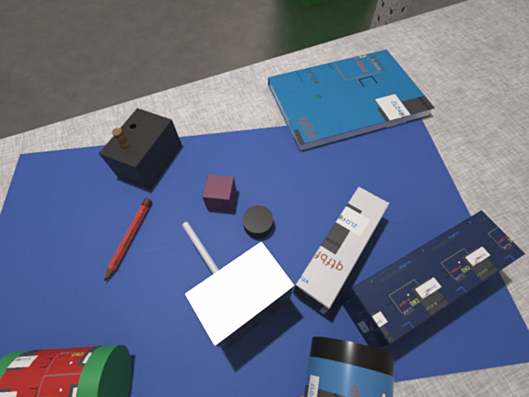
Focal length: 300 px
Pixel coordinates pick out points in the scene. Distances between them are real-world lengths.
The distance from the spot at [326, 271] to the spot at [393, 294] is 6 cm.
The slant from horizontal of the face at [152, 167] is 90°.
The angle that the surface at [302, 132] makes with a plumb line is 90°.
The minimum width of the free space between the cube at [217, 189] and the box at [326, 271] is 11 cm.
